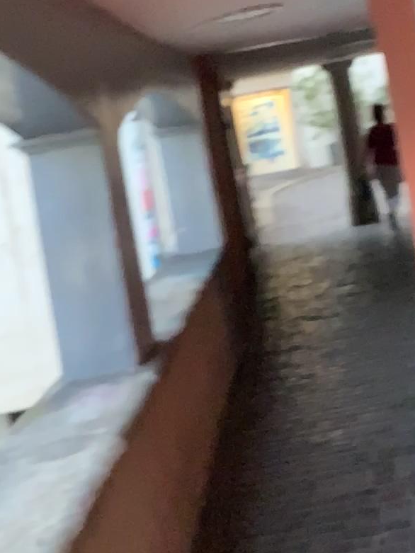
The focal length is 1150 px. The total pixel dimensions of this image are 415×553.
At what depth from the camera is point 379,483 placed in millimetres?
4174

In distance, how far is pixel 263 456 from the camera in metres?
4.73

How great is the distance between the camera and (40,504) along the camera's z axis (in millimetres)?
2753

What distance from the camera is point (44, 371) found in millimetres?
4226

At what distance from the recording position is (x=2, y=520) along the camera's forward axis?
268cm

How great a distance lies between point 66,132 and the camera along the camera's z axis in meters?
4.05
